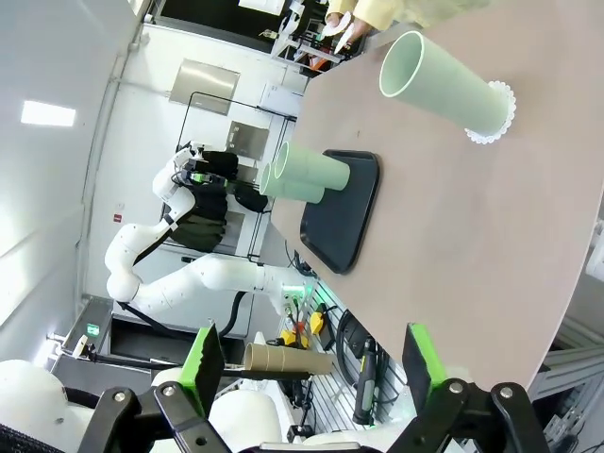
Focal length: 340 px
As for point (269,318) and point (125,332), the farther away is point (125,332).
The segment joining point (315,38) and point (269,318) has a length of 3.07 meters.
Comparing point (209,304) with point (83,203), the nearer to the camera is point (83,203).
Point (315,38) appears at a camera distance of 2.86 meters.
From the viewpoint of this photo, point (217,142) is 4.28 meters away.
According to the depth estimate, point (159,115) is 4.03 meters from the camera.
